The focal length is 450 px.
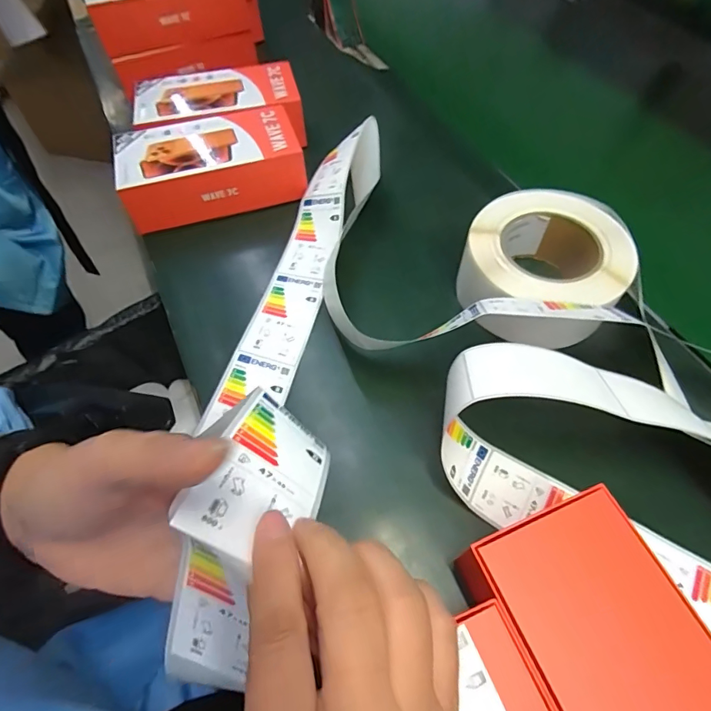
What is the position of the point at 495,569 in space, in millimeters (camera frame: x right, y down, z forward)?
(78, 119, 249)

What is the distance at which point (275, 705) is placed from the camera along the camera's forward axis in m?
0.129

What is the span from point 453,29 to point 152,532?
1711mm

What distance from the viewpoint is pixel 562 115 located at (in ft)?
5.643

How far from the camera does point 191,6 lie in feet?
1.766

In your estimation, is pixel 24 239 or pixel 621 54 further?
pixel 621 54

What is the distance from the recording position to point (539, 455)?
0.348m

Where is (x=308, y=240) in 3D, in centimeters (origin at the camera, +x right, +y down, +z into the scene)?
(-4.8, -11.8, 45.7)

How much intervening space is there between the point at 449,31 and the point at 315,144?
1.084m

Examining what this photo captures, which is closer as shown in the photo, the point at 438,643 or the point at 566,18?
the point at 438,643

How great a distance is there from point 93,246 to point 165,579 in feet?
4.494

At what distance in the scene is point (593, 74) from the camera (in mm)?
1551

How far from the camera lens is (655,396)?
0.319m

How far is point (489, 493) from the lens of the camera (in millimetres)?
319

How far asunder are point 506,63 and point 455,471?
1.727 meters

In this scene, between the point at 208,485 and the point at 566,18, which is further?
the point at 566,18

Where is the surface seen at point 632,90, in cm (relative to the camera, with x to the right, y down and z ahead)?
(97.5, -93.5, 157.4)

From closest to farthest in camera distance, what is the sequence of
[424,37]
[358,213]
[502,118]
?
[358,213] → [424,37] → [502,118]

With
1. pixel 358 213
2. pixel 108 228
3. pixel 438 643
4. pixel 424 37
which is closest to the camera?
pixel 438 643

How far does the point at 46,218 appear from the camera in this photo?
67.0 centimetres

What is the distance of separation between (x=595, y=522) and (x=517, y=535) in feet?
0.153

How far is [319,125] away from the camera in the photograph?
68.8 cm

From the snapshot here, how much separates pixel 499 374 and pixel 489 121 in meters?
1.785
